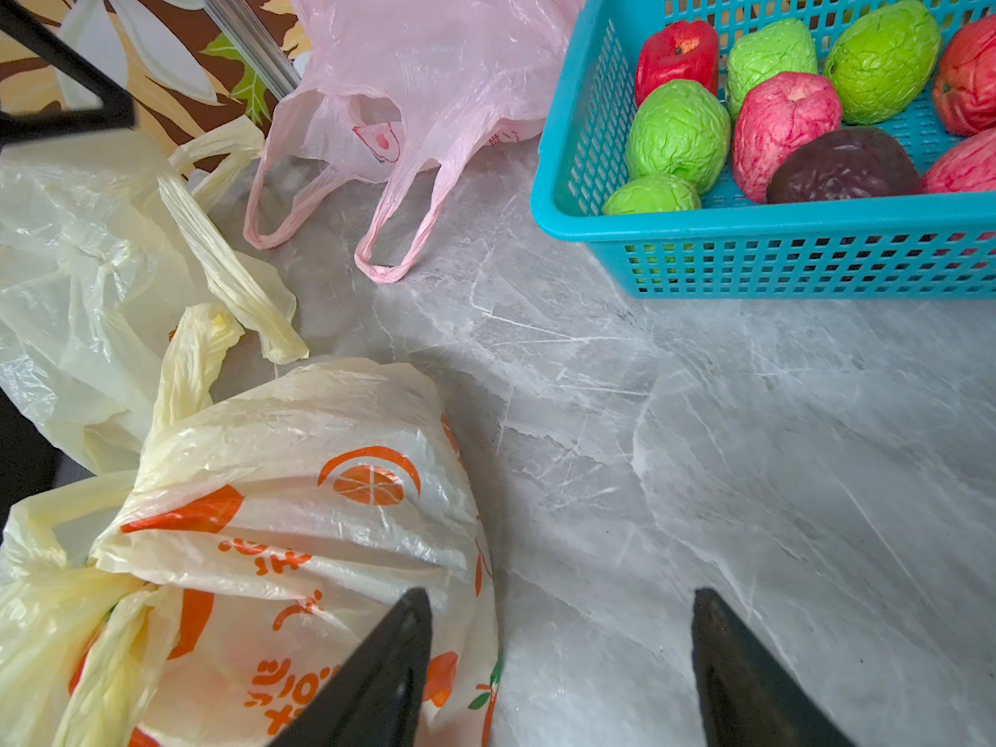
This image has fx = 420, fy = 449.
For the pink bag at (x=461, y=63) to reach the teal basket at (x=847, y=244), which depth direction relative to the camera is needed: farther or closer?
Answer:
Closer
State whether the gripper appears to the left or right of the teal basket at (x=847, y=244) in the photo.
Answer:
Left
Getting the pink bag at (x=461, y=63) to the teal basket at (x=847, y=244) means moving it which way on screen, right or left?
Answer:
Right
On the screen, which way vertically is the teal basket at (x=847, y=244) from the pink bag at (x=461, y=63)? Up or down?
Answer:
Down
